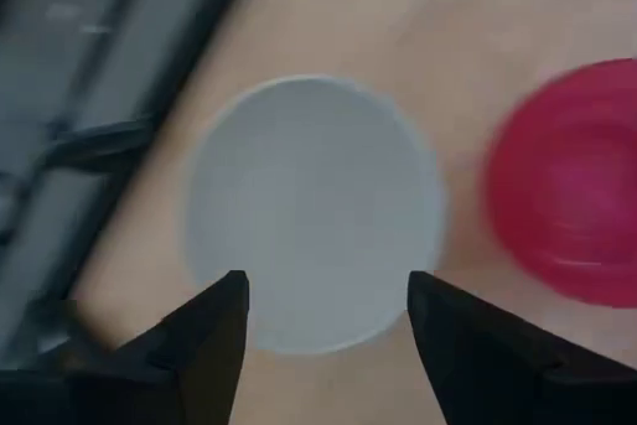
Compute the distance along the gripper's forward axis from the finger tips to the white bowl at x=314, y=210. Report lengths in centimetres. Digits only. 17.4
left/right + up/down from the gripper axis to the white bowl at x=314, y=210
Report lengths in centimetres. right: 0.1, then down: 3.6
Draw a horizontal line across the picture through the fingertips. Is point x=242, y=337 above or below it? below
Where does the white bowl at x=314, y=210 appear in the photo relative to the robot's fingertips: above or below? above
